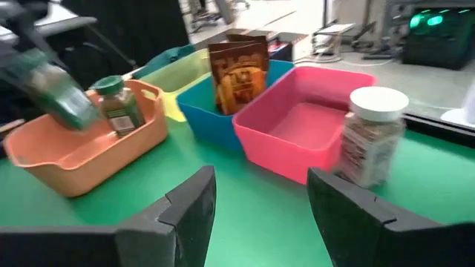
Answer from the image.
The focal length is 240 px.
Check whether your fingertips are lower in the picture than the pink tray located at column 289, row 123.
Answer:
yes
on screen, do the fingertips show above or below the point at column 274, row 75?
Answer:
below
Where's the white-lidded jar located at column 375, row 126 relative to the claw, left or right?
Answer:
right
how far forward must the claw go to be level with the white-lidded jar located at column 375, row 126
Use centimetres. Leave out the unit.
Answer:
11.6
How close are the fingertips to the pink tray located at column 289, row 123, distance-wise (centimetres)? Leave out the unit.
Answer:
29.3
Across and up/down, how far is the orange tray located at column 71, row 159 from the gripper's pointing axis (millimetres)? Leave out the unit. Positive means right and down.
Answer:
-299, 126
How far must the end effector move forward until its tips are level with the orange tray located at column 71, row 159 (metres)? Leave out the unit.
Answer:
0.270
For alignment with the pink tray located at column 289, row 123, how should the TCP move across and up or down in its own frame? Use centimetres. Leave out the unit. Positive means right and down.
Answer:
6.6, 6.5
